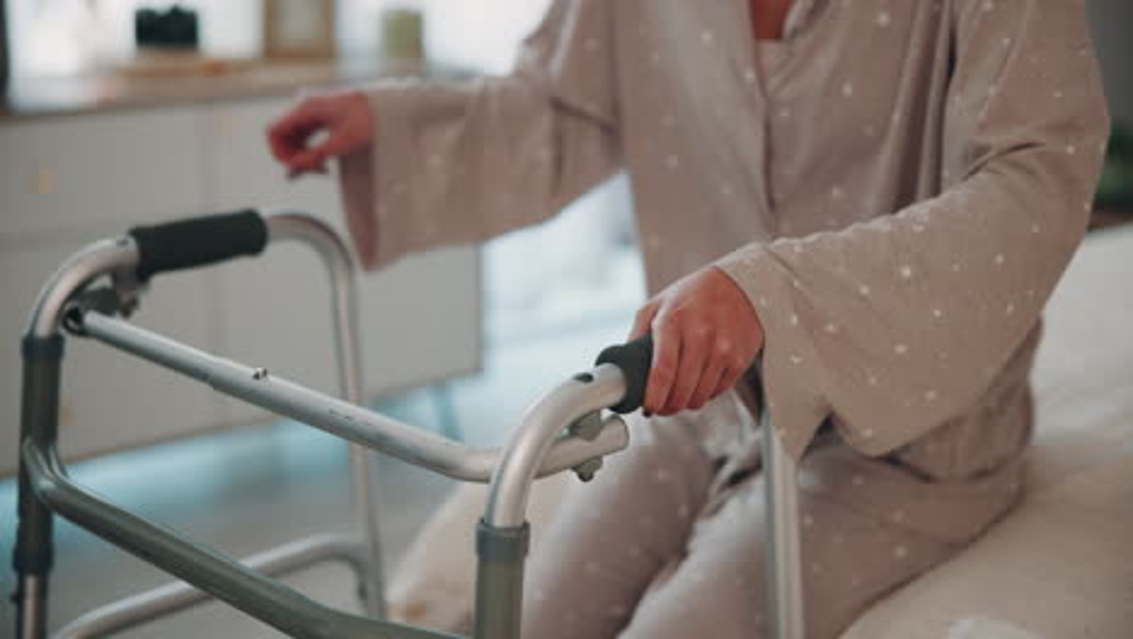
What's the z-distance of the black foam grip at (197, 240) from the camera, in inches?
Depth: 79.3 inches.
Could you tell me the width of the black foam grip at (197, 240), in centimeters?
About 4.2 centimeters, judging by the image.
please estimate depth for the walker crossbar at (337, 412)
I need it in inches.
Maybe 65.3 inches.
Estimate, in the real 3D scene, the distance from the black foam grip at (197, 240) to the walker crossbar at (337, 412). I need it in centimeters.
It comes to 41.5 centimeters.
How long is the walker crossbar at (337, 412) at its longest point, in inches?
About 16.2 inches.
